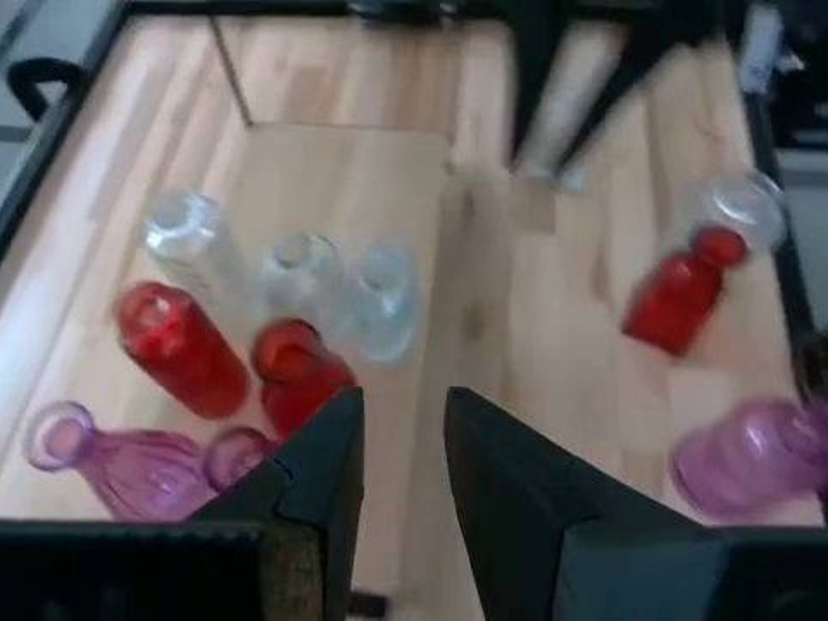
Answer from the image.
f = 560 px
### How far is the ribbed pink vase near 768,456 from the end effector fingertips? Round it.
About 31 cm.

